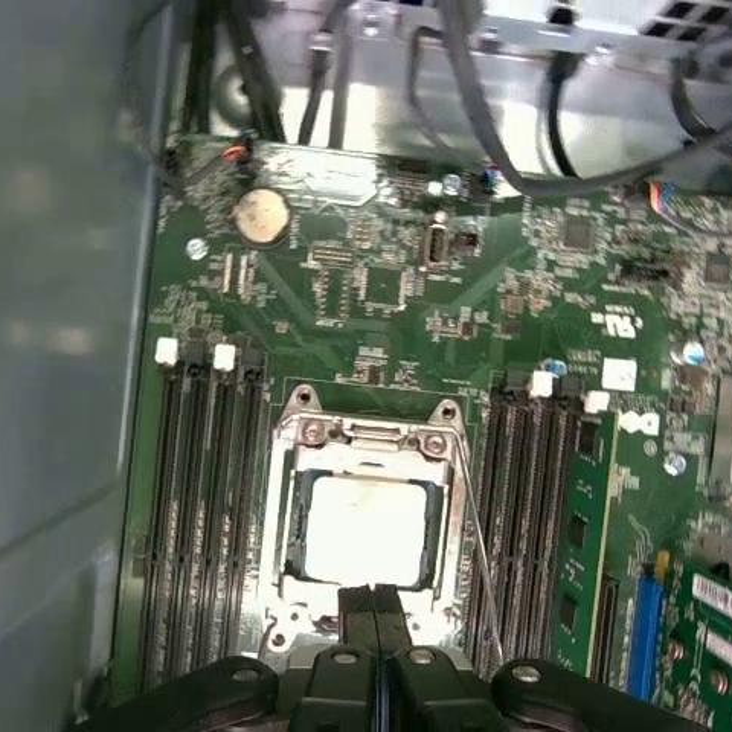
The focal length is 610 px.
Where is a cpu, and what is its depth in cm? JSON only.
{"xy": [362, 526], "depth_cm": 22.5}
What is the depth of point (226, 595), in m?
0.23
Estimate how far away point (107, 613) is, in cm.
22.7
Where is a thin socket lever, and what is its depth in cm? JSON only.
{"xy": [479, 539], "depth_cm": 23.1}
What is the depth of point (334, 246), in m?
0.23
